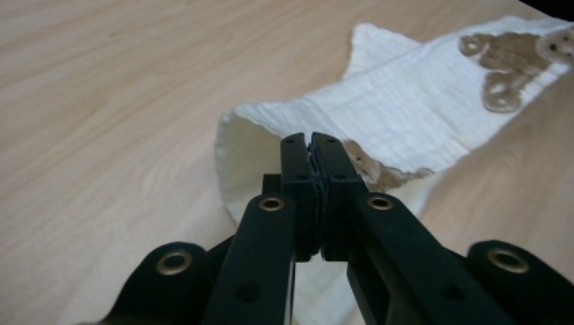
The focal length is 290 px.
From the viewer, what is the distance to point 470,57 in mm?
202

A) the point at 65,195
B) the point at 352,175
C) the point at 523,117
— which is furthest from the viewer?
the point at 523,117

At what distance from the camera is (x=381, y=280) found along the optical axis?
0.068 meters

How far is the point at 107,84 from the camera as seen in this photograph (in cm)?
22.1

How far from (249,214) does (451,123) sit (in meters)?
0.164

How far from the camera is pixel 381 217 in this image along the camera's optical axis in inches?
2.77

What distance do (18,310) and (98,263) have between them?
0.038 metres

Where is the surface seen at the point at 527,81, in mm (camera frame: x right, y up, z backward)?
(157, 53, -191)

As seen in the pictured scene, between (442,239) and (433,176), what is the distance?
0.146ft

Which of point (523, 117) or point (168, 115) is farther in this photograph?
point (523, 117)

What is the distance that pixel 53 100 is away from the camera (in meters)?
0.209

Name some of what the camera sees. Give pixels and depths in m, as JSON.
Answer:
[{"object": "cloth", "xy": [405, 107], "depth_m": 0.186}]

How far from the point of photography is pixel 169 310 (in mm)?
50

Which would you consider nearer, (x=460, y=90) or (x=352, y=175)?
(x=352, y=175)

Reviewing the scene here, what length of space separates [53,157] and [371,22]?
0.289 meters

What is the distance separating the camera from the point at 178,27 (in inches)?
10.21

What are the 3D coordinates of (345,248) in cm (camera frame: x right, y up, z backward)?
(1.7, -2.5, -8.5)

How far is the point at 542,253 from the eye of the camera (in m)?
0.186
